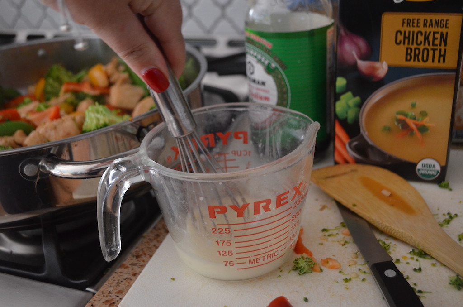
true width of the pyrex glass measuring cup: 101mm.
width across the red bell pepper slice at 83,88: 10mm.
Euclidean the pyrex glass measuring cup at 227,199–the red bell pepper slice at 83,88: 258mm.
